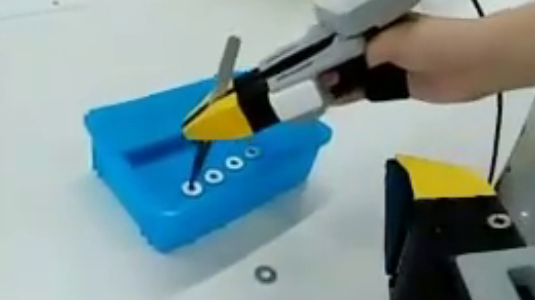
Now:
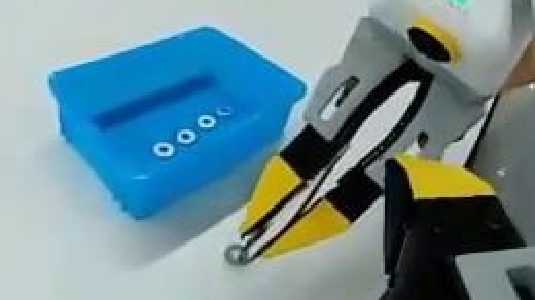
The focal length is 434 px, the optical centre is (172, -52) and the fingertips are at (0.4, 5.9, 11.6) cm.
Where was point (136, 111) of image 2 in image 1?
[168, 150]
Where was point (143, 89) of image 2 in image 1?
[174, 129]
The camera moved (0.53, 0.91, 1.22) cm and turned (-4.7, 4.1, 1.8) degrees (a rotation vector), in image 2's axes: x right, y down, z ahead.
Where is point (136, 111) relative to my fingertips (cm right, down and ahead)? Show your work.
Same point in image 1: (168, 150)
Lens distortion: too large to triangulate
Depth ≈ 34.6 cm
Right of the camera ≈ -3.0 cm
Down from the camera ≈ 13.7 cm
From the fingertips = (right, down, depth) − fingertips = (-3.0, 13.7, 34.6) − (0.4, 5.9, 11.6) = (-3.4, 7.8, 23.0) cm
If I closed now, would that point be between the fingertips? no
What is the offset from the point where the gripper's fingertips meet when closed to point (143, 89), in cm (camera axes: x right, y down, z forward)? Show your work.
Same point in image 1: (174, 129)
Lens distortion: too large to triangulate
Depth ≈ 36.1 cm
Right of the camera ≈ -2.5 cm
Down from the camera ≈ 12.2 cm
From the fingertips = (right, down, depth) − fingertips = (-2.5, 12.2, 36.1) − (0.4, 5.9, 11.6) = (-2.9, 6.3, 24.5) cm
If I closed now, would that point be between the fingertips? no
